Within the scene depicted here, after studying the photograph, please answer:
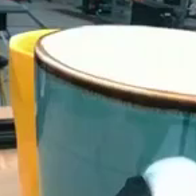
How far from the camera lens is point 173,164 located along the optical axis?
10.1 centimetres

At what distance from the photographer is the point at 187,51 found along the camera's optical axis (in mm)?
148

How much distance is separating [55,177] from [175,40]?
0.068m

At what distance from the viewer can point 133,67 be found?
124mm

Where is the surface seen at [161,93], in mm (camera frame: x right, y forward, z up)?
(16, 107, 1)

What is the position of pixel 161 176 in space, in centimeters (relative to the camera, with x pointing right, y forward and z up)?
(1.5, 9.7, -1.8)

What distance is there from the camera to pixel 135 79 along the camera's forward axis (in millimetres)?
113

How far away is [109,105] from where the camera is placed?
0.367 feet

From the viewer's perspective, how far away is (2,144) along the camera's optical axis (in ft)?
2.182

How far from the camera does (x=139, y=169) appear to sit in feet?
0.371

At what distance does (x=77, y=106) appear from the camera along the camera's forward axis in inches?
4.64

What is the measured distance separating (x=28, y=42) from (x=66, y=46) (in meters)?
0.115

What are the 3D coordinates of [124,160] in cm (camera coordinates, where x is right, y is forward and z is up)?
(0.7, 11.4, -1.7)

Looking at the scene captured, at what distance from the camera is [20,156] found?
0.835 ft
